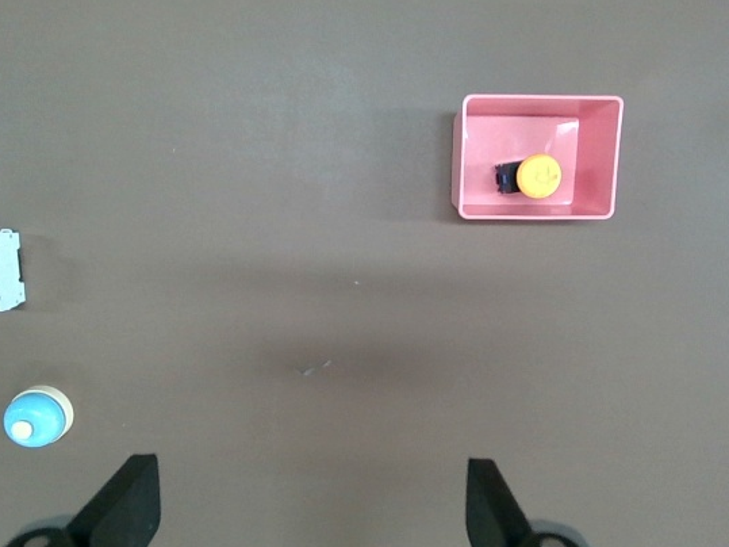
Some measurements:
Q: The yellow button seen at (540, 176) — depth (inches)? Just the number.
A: 18.3
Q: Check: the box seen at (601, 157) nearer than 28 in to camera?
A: yes
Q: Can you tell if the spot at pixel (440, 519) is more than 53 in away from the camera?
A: no
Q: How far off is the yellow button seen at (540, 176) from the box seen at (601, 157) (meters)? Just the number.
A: 0.089
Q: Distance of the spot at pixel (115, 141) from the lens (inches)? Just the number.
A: 20.5
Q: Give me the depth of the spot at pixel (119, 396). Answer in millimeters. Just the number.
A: 570
